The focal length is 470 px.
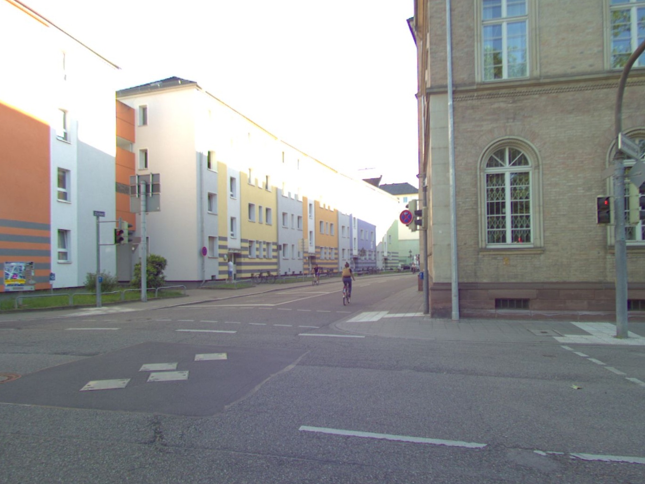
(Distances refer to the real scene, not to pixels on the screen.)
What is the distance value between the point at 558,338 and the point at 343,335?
4.41m

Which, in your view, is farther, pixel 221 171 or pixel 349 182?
pixel 349 182

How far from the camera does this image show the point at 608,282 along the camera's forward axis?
11679 mm

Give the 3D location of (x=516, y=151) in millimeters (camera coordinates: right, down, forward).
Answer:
(5286, -2414, 13048)

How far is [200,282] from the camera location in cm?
2859

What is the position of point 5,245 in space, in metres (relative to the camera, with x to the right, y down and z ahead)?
(-12.70, 0.16, 18.42)

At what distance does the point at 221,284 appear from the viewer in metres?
31.5

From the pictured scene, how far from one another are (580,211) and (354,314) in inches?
285

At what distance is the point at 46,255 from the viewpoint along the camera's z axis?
2047cm

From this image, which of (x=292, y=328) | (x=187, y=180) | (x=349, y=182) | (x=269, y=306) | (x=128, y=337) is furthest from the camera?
(x=349, y=182)

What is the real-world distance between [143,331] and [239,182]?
24409 millimetres

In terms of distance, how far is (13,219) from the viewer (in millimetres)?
18818

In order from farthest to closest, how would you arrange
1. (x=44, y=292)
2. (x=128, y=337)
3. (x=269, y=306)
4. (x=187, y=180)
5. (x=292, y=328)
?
(x=187, y=180) > (x=44, y=292) > (x=269, y=306) > (x=292, y=328) > (x=128, y=337)

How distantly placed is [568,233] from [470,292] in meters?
2.76

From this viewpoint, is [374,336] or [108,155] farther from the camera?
[108,155]

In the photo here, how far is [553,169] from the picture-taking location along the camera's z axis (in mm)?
12048

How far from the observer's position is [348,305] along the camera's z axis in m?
19.1

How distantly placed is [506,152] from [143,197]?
14.4m

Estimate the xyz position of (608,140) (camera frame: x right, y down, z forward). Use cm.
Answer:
(702, -242, 1181)

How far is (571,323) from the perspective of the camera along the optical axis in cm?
1153

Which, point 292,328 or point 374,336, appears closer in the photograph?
point 374,336

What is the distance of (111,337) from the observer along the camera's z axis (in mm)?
9999

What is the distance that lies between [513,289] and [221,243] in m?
22.5
